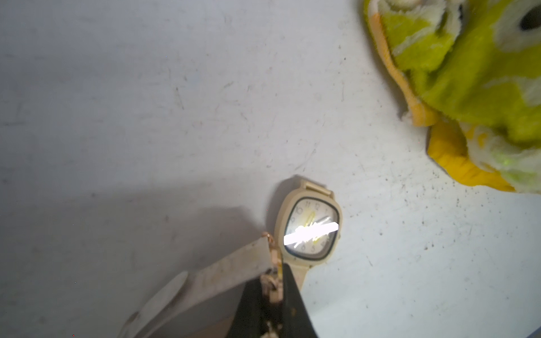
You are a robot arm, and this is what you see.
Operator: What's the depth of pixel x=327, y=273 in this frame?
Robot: Close to 11.0 centimetres.
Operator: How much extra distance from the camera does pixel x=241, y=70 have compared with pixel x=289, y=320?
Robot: My estimate is 2.6 centimetres.
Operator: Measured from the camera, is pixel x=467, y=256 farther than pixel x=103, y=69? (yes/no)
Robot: Yes
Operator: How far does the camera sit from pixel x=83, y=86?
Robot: Around 7.3 centimetres.
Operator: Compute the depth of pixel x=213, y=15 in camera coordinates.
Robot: About 8.6 centimetres from the camera.
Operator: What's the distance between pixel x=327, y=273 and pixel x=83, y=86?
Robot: Approximately 14.1 centimetres.
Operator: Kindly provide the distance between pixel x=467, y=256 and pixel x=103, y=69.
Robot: Close to 24.8 centimetres.
